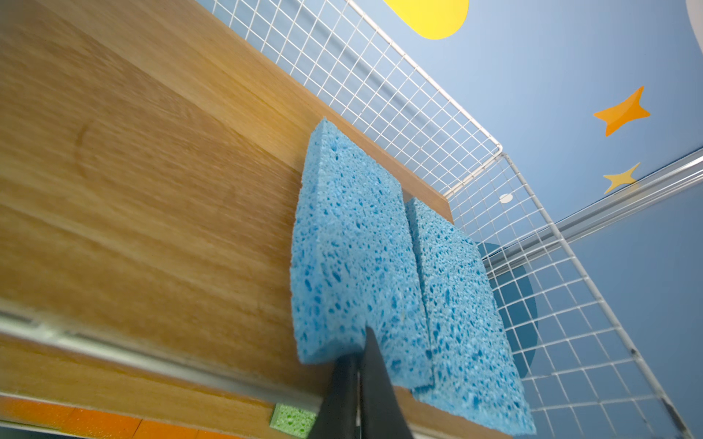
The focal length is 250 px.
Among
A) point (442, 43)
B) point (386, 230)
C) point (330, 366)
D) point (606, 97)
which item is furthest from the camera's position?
point (606, 97)

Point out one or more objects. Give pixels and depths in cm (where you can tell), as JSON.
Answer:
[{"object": "blue sponge", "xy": [350, 244], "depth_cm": 10.2}, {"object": "green sponge", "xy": [293, 419]}]

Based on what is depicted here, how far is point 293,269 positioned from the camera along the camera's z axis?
92 millimetres

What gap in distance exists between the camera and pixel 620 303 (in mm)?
428

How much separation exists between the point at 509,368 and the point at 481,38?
12.97 inches

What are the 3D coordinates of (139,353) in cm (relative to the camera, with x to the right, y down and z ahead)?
(-6.0, 4.0, 7.0)

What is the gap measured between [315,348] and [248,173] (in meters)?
0.083

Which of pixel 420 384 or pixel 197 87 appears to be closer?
pixel 420 384

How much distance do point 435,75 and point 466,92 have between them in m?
0.053

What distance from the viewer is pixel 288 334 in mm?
93

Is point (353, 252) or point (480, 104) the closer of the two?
point (353, 252)

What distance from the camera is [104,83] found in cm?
10.2

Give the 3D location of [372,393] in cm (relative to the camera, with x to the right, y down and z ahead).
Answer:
(0.5, 4.9, 6.6)

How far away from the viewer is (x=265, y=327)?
0.293 ft

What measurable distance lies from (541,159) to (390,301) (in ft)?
1.493

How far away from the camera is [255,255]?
0.101m

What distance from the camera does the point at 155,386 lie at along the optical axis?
0.179 meters

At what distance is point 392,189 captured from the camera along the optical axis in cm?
15.8
